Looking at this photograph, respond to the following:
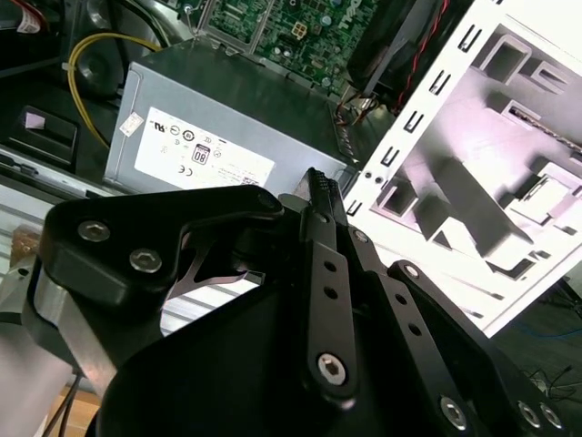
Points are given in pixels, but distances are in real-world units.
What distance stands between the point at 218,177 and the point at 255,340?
164 mm

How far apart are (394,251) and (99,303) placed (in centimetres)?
41.2

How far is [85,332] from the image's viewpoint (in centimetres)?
7.0

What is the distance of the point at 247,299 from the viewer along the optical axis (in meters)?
0.083

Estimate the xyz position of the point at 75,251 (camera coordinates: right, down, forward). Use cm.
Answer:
(-4.2, 0.7, 7.0)

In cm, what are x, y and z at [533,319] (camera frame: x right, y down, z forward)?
(114.2, 48.2, 167.1)

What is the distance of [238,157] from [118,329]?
0.157 metres

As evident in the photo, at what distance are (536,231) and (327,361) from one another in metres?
0.451

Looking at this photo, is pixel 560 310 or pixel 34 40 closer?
pixel 34 40

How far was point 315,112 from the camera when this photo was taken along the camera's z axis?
10.97 inches

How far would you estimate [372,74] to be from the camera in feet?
0.620

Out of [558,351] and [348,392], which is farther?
[558,351]

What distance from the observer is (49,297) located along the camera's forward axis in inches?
3.03

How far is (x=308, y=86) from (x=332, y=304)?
0.971 feet

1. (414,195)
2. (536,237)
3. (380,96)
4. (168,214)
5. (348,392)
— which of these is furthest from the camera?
(536,237)

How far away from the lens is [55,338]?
8.1 centimetres

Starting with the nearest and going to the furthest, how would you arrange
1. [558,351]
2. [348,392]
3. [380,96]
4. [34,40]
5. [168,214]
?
[348,392], [168,214], [380,96], [34,40], [558,351]

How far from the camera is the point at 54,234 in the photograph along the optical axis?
0.071 meters

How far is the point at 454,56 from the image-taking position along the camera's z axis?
0.555 feet

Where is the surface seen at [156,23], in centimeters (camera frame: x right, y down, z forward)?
(-11.4, -16.5, 30.4)

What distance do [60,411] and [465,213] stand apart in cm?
56.4

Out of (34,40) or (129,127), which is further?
(34,40)

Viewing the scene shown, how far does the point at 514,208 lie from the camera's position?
38.9cm
